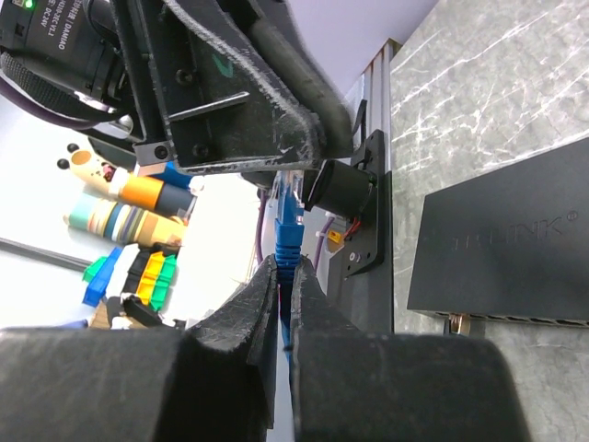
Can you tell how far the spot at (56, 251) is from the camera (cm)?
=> 215.5
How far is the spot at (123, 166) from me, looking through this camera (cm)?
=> 257.8
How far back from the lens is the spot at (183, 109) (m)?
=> 0.148
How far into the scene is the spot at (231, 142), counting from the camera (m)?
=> 0.139
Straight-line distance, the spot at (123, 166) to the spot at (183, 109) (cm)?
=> 274.0
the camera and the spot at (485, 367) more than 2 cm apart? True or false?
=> True.
